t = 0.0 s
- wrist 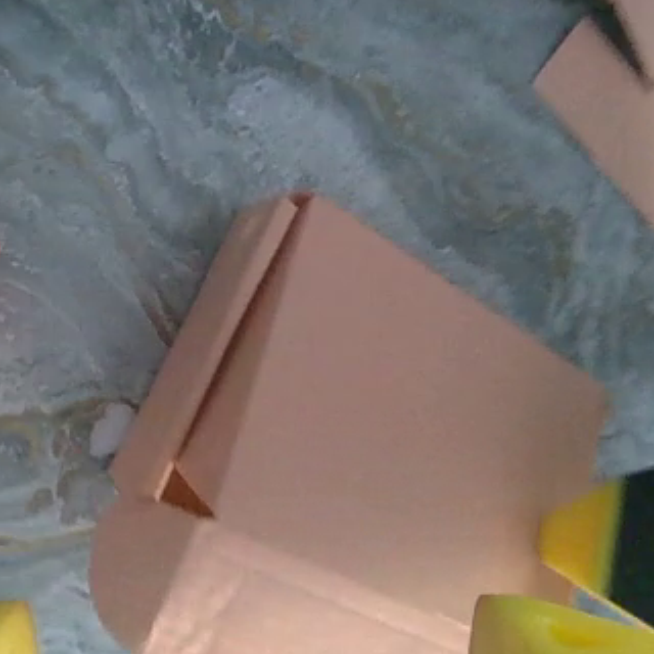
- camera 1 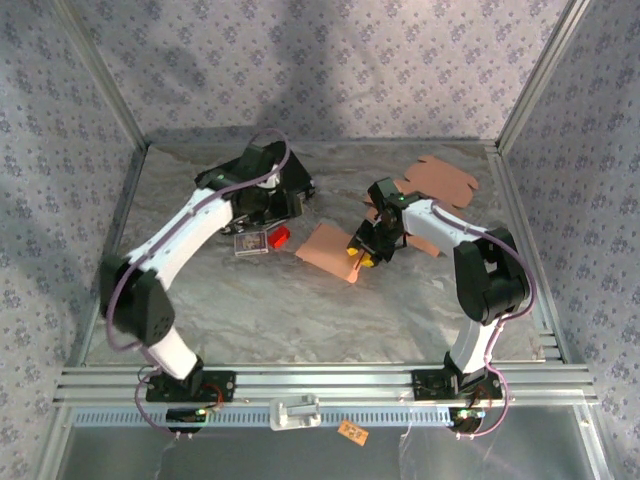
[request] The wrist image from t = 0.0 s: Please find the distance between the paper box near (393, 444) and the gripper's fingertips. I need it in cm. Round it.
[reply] ~15 centimeters
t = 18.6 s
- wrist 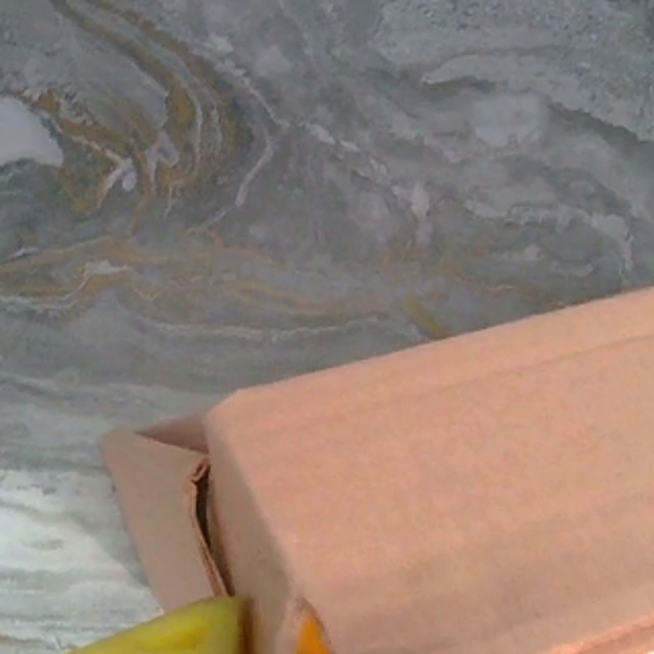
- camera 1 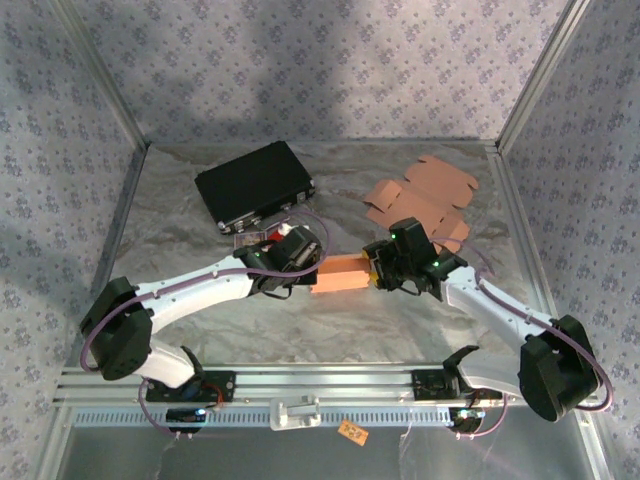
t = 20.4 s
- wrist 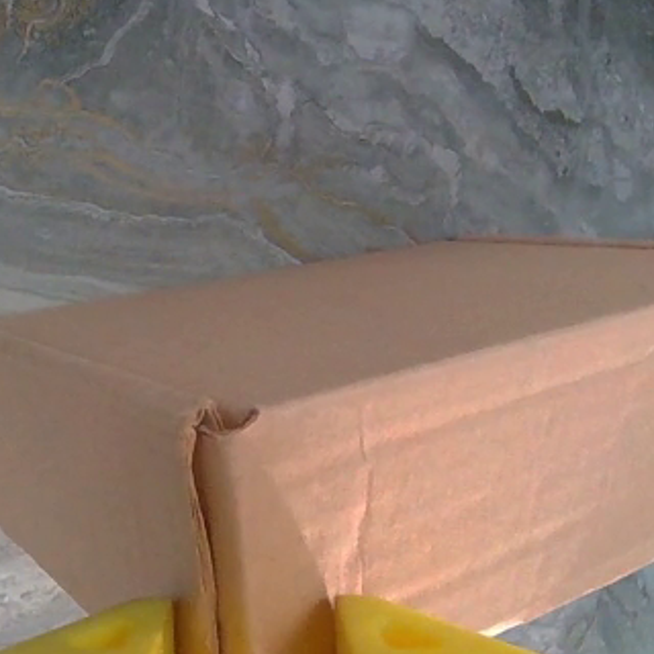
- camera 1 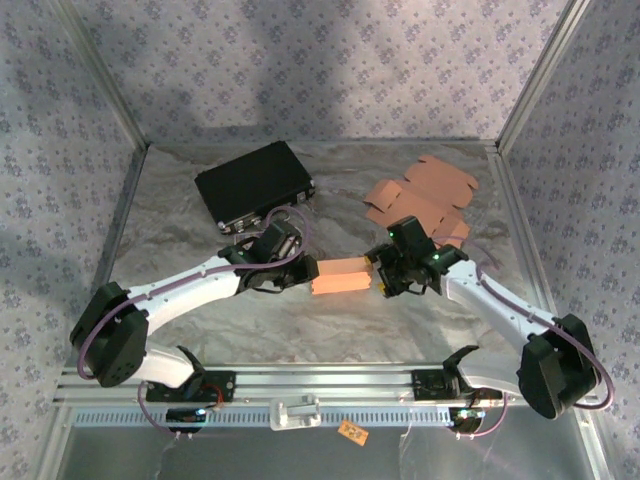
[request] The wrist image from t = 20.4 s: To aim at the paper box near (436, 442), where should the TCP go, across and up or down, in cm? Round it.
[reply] 2 centimeters to the right; 2 centimeters up
